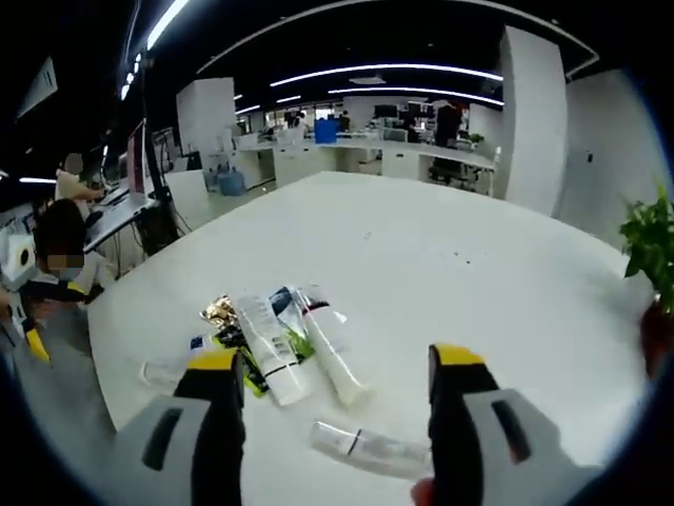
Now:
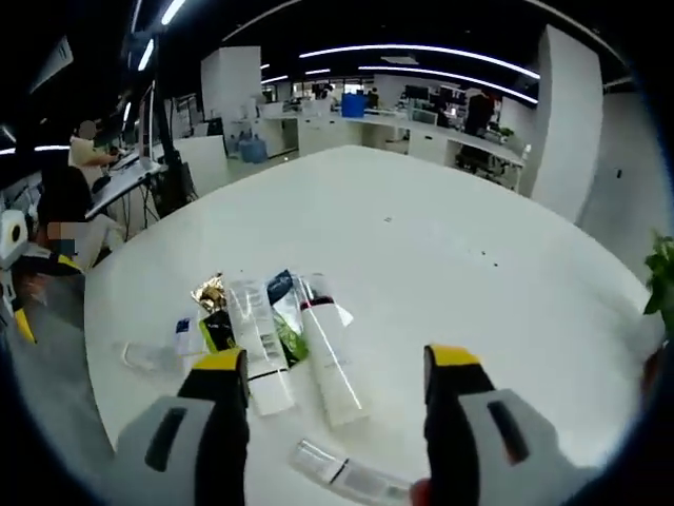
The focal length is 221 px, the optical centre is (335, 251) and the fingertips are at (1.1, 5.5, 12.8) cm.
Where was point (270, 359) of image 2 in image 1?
[280, 357]
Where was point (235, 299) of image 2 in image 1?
[243, 314]
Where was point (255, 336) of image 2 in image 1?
[266, 340]
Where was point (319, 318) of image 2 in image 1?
[318, 320]
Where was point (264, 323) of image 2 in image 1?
[272, 329]
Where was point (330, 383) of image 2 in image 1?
[334, 369]
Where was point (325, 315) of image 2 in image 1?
[323, 317]
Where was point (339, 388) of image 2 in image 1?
[341, 371]
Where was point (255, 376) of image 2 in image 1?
[269, 372]
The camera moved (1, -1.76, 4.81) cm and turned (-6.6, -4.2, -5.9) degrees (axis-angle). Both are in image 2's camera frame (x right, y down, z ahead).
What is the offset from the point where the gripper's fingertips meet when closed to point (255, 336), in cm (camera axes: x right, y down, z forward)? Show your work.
In image 1: (266, 340)
Lens distortion: small
Corrected for the turn = (266, 340) rotated by (6.6, 4.2, 5.9) degrees = (279, 304)
Disparity in y = 304 − 336 = -32 px
Pixels from centre = 304 − 251 = 53 px
Depth = (focal length × move down − pixels from centre × move ahead) ÷ disparity = (221 × (-1.76) − 53 × 4.81) ÷ (-32) = (-388.96 − 254.93) ÷ (-32) = -643.89 ÷ (-32) = 20.1 cm
Right of the camera ≈ -8.0 cm
Down from the camera ≈ 8.6 cm
Offset = (right, down, depth) − fingertips = (-8.0, 8.6, 20.1) − (1.1, 5.5, 12.8) = (-9.1, 3.1, 7.3) cm
Between the fingers? no
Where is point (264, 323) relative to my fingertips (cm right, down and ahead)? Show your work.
In image 1: (272, 329)
Lens distortion: small
Corrected for the turn = (272, 329) rotated by (6.6, 4.2, 5.9) degrees = (285, 295)
Disparity in y = 295 − 323 = -28 px
Pixels from centre = 295 − 251 = 44 px
Depth = (focal length × move down − pixels from centre × move ahead) ÷ disparity = (221 × (-1.76) − 44 × 4.81) ÷ (-28) = (-388.96 − 211.64) ÷ (-28) = -600.6 ÷ (-28) = 21.4 cm
Right of the camera ≈ -7.4 cm
Down from the camera ≈ 7.5 cm
Offset = (right, down, depth) − fingertips = (-7.4, 7.5, 21.4) − (1.1, 5.5, 12.8) = (-8.5, 2.0, 8.6) cm
Between the fingers? no
